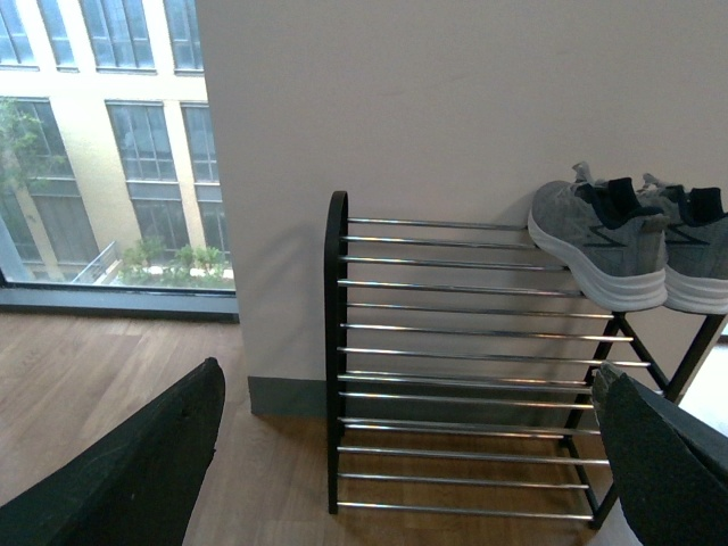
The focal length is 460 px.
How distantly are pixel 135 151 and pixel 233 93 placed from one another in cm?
69.1

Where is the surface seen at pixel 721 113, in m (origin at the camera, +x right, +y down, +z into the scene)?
(0.435, -0.201, 0.546)

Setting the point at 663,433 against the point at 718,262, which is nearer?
the point at 663,433

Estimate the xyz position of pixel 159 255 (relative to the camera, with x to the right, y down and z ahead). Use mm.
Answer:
(-579, -67, 1283)

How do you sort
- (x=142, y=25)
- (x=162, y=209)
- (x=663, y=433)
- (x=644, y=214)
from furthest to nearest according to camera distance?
(x=162, y=209)
(x=142, y=25)
(x=644, y=214)
(x=663, y=433)

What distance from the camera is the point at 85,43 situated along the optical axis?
991mm

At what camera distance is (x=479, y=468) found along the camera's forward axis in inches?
31.67

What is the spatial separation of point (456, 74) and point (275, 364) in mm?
577

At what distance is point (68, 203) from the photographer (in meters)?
1.216

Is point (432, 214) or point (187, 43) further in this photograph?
point (187, 43)

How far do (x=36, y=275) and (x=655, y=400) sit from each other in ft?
5.358

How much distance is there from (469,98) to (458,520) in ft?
2.141

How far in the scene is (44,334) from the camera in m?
1.141

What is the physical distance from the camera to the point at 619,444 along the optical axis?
8.8 centimetres

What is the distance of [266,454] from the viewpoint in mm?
831

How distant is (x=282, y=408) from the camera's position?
0.889 m

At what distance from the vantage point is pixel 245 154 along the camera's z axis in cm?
61.4

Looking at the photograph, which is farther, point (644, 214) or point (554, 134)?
point (554, 134)

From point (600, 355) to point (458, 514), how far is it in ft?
1.166

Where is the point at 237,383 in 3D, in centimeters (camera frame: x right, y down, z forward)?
(-27.0, 22.4, 96.6)

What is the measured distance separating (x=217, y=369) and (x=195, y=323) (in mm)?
1175

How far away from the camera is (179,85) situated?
1.027 m

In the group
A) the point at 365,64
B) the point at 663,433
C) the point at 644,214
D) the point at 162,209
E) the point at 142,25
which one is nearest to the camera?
the point at 663,433
